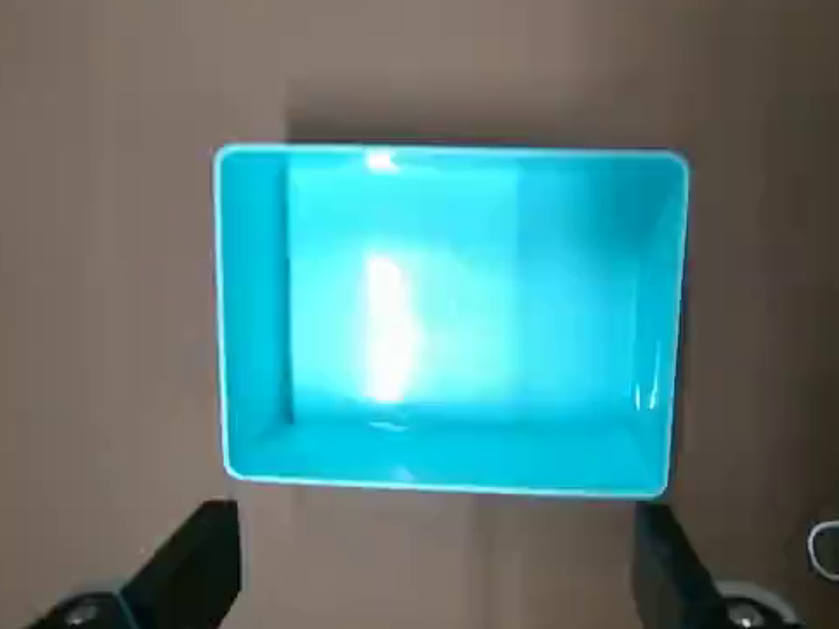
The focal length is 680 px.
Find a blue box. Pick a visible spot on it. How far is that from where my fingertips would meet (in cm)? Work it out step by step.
Where the fingertips would meet: pixel (440, 513), depth ~ 15.6 cm
Blue box: pixel (448, 317), depth ~ 56.9 cm
Forward = object depth - fingertip depth = 56.9 - 15.6 = 41.3 cm
Right of the fingertips ~ -1.5 cm
Down from the fingertips ~ -3.2 cm
Straight-line distance = sqrt(forward**2 + right**2 + down**2) = sqrt(41.3**2 + (-1.5)**2 + (-3.2)**2) = 41.5 cm
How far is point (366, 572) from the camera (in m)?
0.604
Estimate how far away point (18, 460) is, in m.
0.605
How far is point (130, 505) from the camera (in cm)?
60.6
